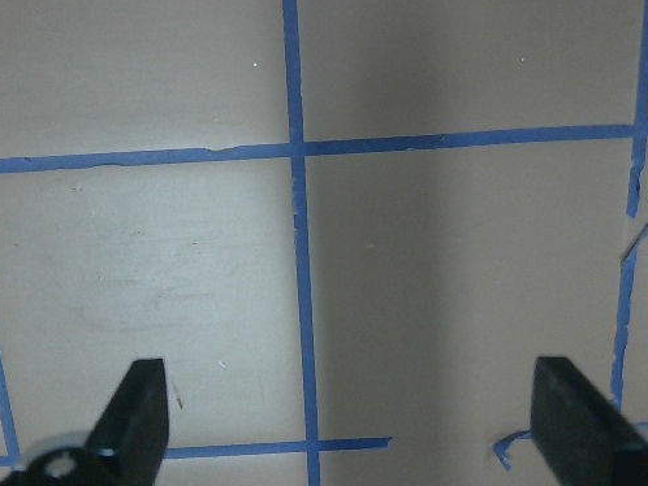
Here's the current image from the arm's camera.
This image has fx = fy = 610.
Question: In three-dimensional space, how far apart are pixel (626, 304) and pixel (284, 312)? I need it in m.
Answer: ~0.253 m

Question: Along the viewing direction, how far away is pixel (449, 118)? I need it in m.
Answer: 0.415 m from the camera.

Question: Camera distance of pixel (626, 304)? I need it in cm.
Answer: Maybe 45.8 cm.

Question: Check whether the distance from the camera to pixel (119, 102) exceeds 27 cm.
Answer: Yep.

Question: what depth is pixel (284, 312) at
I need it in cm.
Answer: 45.2 cm from the camera.

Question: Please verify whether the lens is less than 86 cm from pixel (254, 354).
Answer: Yep.

